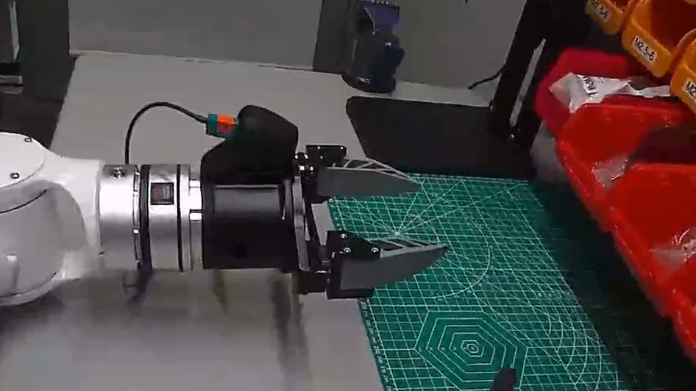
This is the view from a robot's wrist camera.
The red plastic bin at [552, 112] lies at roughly 0.691 meters from the camera.
